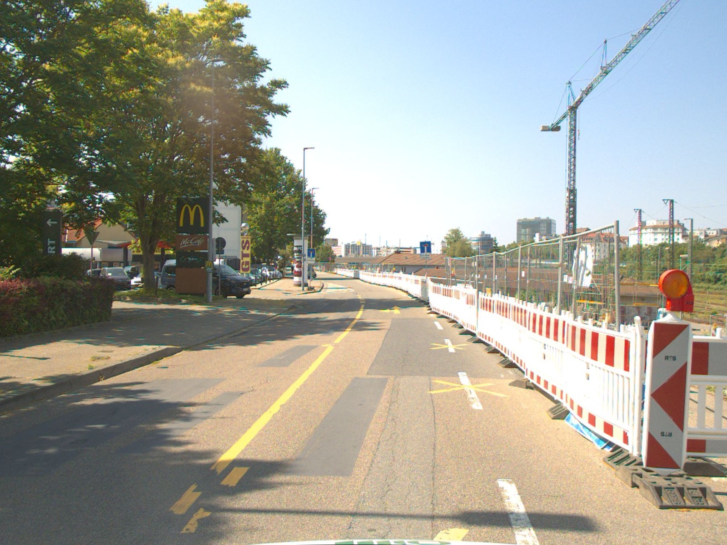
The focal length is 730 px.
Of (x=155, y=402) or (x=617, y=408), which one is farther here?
(x=155, y=402)

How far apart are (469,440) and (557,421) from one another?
1384 millimetres

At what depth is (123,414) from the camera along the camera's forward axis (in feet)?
26.7

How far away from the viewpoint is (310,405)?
27.6ft

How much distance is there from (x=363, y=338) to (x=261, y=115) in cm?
1996

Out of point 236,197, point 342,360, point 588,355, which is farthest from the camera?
point 236,197

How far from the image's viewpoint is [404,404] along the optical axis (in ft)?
27.9

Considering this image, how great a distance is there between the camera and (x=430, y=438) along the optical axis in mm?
6745

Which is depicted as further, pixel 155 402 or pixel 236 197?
pixel 236 197

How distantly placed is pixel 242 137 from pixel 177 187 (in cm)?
401

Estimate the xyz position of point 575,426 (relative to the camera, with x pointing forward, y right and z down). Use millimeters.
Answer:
(7443, 2138, 1485)

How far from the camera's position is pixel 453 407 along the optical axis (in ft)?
27.2

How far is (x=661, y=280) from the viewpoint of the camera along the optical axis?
249ft

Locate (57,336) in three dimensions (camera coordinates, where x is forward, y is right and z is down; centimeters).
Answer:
(1589, -667, 132)

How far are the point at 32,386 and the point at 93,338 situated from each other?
22.7 ft

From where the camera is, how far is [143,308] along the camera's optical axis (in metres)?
27.8

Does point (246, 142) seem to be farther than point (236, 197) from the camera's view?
No

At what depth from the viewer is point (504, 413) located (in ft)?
26.2

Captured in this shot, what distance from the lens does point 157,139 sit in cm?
3263

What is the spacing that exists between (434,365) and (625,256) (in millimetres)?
5433

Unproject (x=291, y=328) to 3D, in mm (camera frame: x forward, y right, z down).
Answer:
(20725, -2030, 1510)

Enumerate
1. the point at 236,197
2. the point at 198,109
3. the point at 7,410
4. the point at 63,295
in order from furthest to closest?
the point at 236,197
the point at 198,109
the point at 63,295
the point at 7,410

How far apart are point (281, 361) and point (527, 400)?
5.04 metres
